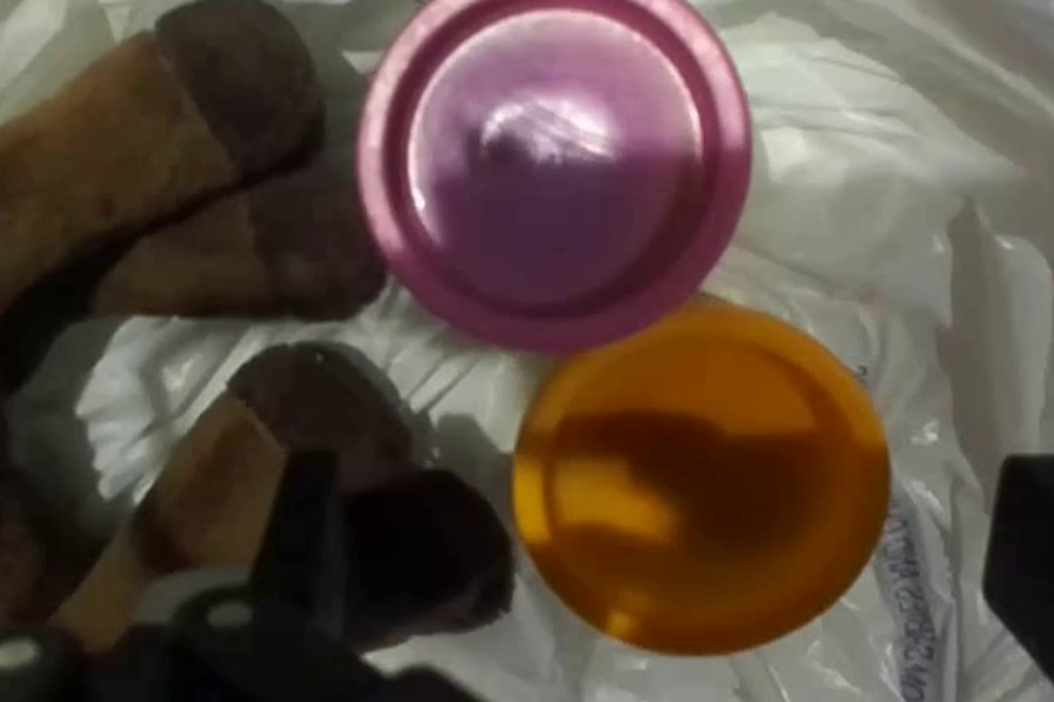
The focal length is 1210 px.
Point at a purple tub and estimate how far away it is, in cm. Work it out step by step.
Pixel: (554, 156)
Opposite edges: (364, 210), (744, 96)
Size in pixels = sqrt((744 - 364)^2 + (210 - 96)^2) = 397 px
Actual size ≈ 5.1 cm
Depth = focal length * actual size / size in pixels = 1210 * 5.1 / 397 = 15.5 cm
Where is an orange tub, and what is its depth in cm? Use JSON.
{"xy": [702, 478], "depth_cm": 17.5}
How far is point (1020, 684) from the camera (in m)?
0.214
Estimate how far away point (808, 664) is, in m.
0.222
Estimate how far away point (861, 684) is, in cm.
22.0
